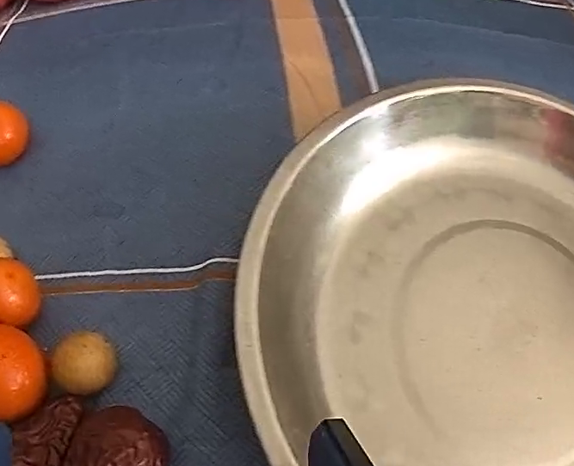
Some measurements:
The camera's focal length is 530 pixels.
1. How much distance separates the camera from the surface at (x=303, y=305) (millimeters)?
Approximately 200 mm
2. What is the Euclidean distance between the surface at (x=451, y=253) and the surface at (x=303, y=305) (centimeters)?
Approximately 7.2 cm
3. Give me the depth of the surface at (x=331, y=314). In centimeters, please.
Approximately 20.4 cm
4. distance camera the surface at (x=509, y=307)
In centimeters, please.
Approximately 20.9 cm
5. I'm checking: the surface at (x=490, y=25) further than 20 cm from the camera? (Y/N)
Y
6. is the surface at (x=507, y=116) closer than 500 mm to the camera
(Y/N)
Y
